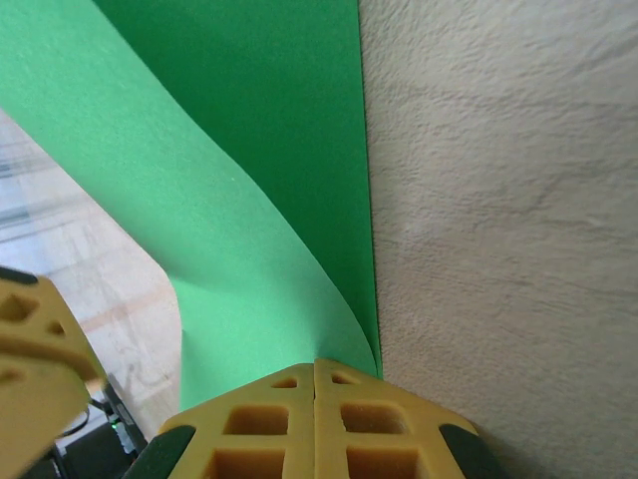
1. Who is nearer to the camera, the worktop at pixel (497, 200) or the point at (169, 235)?
The worktop at pixel (497, 200).
2. Find the depth of the sheet at pixel (299, 120).
About 6.4 centimeters.
3. How far does the camera sit from the point at (130, 191)?
About 10.4 centimeters.
4. depth check: the point at (327, 340) beyond the point at (413, 241)? (yes/no)
Yes.
5. Can you tell how far the point at (172, 375) is from the camera?
About 21.5 centimeters.
6. What's the straight distance from the worktop at pixel (497, 200) over to the sheet at pixel (299, 120)?
About 3.3 centimeters.
7. Which is closest to the camera between the point at (182, 245) and the point at (349, 258)?
The point at (349, 258).
8. How far are the point at (169, 235) and the point at (327, 340) from each other?
About 5.8 centimeters.
